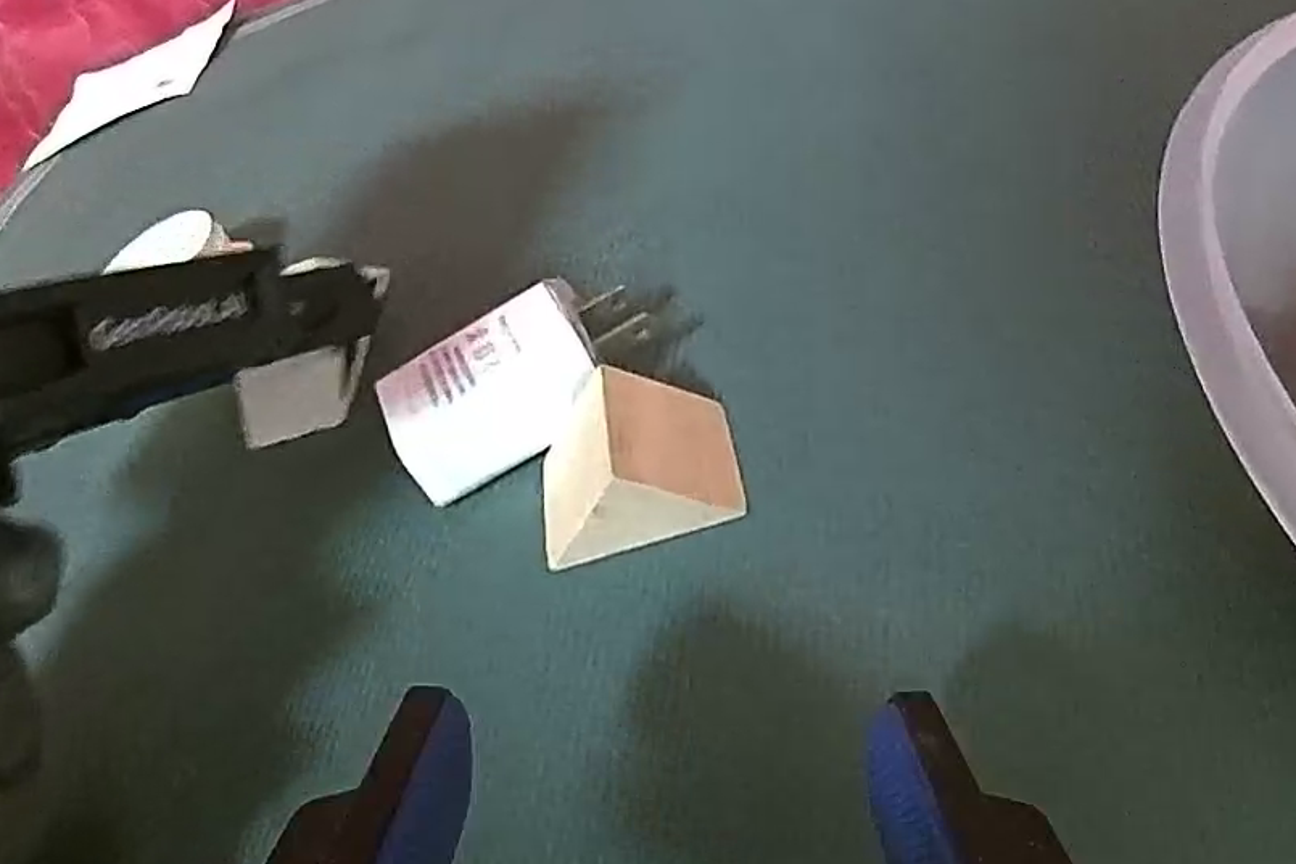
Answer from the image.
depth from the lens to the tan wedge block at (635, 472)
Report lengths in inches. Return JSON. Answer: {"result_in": 6.8}
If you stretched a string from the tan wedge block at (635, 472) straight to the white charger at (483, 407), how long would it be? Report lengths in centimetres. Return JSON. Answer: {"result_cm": 3.7}
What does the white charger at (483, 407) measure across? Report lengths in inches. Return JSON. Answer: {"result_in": 1.2}
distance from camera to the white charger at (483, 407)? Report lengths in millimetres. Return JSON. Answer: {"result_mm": 192}
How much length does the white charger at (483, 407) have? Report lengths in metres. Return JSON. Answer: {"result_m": 0.045}
